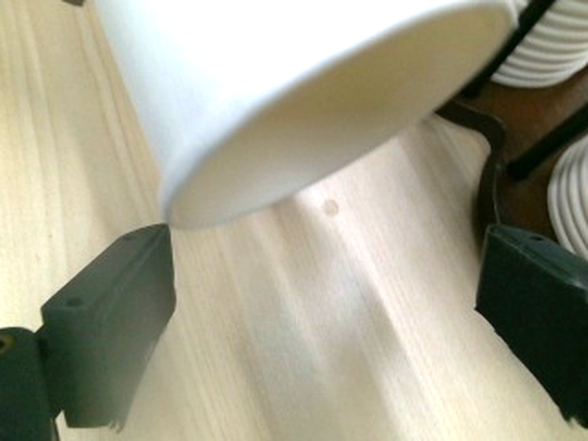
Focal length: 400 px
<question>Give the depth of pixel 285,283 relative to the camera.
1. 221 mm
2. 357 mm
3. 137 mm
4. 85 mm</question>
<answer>3</answer>
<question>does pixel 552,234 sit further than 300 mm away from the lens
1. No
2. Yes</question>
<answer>1</answer>
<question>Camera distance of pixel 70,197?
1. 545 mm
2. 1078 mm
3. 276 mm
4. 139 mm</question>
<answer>4</answer>
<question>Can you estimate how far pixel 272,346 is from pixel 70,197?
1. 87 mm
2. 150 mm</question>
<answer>1</answer>
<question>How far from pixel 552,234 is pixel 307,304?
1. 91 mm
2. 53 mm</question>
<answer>1</answer>
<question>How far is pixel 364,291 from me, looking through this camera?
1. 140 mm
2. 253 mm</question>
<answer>1</answer>
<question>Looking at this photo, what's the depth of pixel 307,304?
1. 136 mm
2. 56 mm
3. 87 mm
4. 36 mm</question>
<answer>1</answer>
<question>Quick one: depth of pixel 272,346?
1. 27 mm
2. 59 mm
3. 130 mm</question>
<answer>3</answer>
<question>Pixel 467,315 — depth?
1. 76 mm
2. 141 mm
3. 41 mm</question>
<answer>2</answer>
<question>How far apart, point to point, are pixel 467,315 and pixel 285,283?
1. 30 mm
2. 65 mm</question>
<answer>2</answer>
